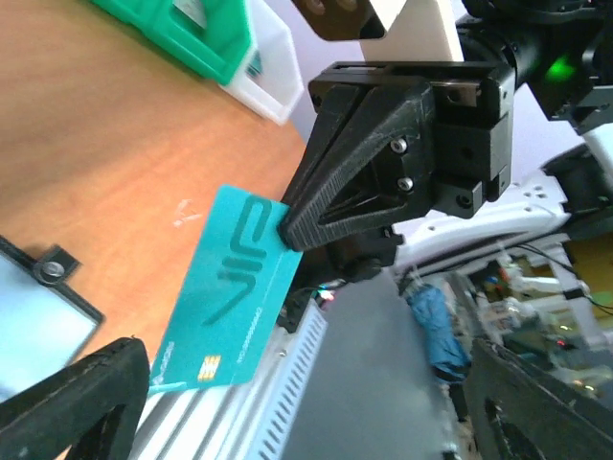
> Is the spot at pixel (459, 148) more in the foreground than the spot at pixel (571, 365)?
yep
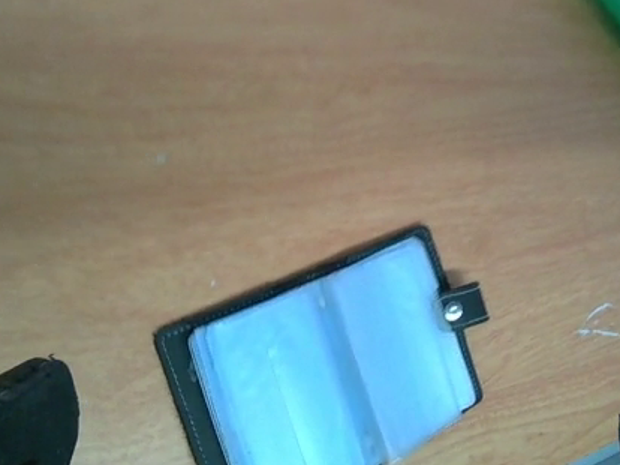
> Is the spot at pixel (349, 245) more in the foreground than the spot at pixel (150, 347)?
nope
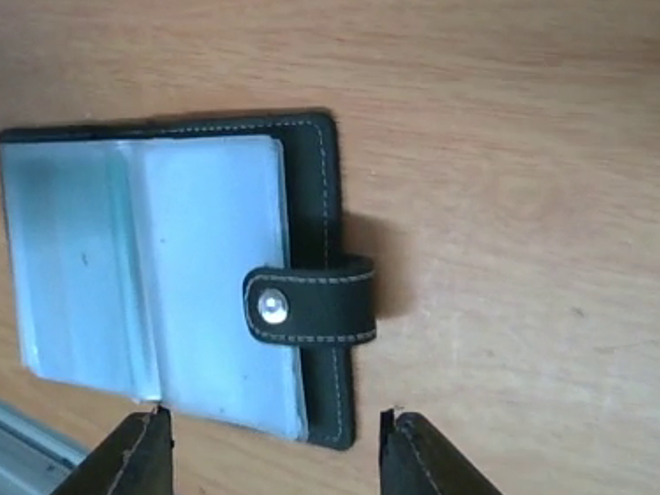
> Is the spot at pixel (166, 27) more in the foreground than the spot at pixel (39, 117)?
yep
